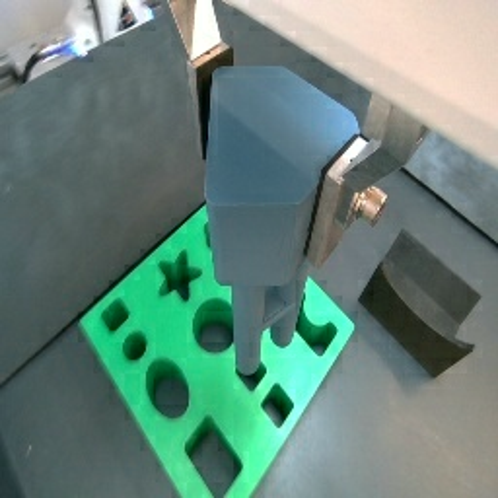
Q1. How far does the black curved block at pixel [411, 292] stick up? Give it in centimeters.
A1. 6.3 centimeters

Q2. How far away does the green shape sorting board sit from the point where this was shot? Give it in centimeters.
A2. 34.3 centimeters

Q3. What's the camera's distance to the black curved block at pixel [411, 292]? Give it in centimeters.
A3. 43.7 centimeters

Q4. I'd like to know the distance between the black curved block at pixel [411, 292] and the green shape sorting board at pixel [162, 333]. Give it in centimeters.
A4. 34.7 centimeters

